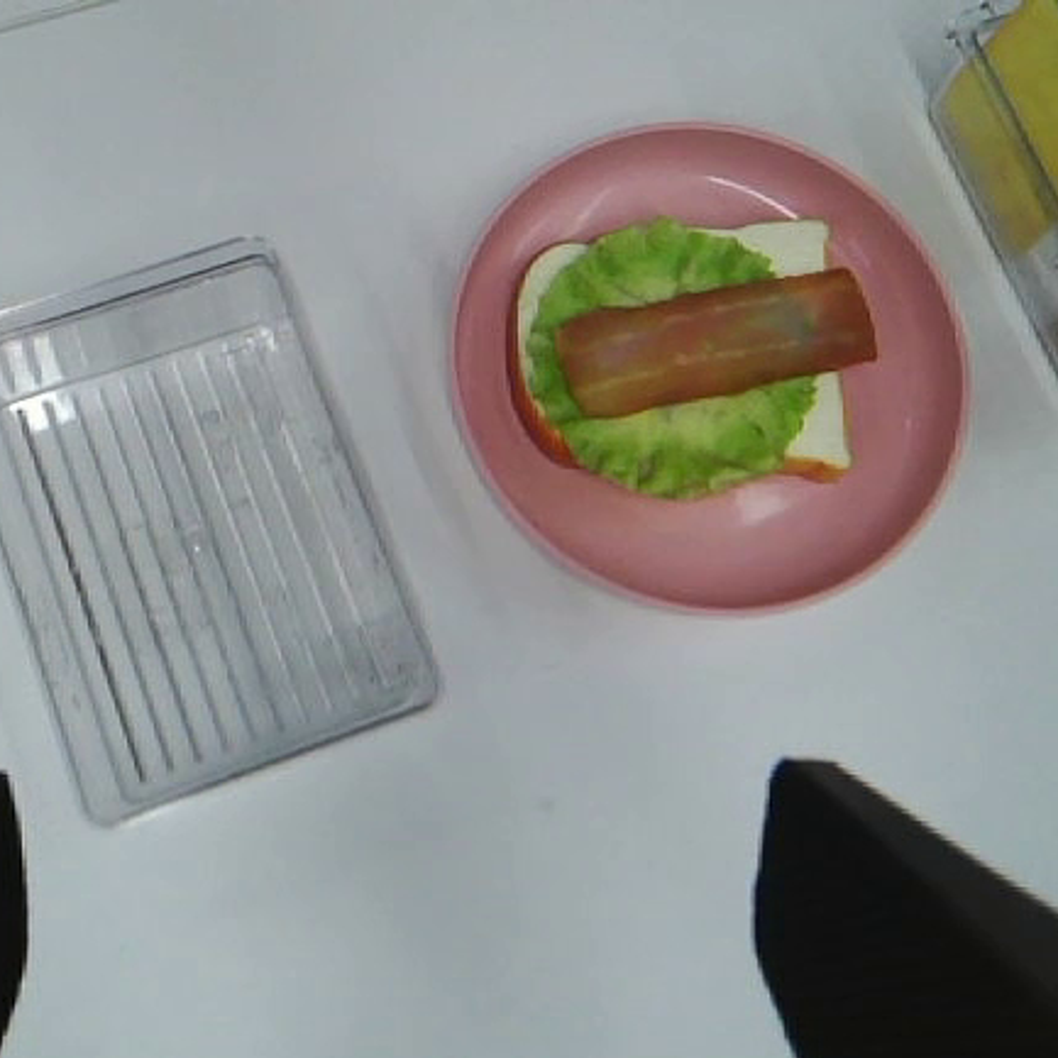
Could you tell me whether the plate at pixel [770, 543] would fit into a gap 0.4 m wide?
Yes.
